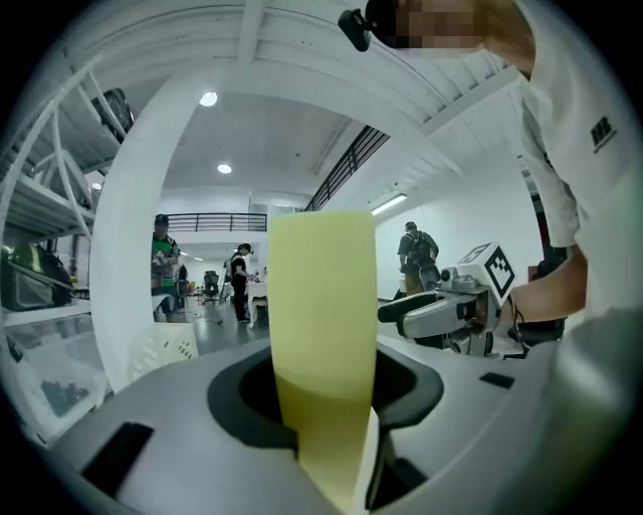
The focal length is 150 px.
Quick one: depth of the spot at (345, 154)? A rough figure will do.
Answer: Around 327 centimeters
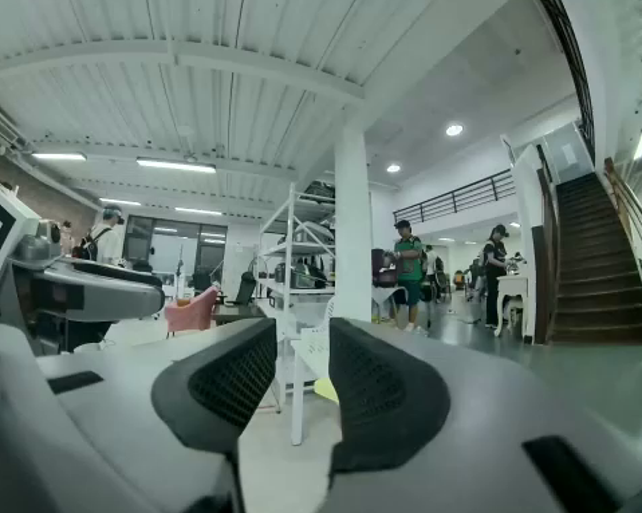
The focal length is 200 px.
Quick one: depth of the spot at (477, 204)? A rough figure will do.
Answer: Around 548 centimeters
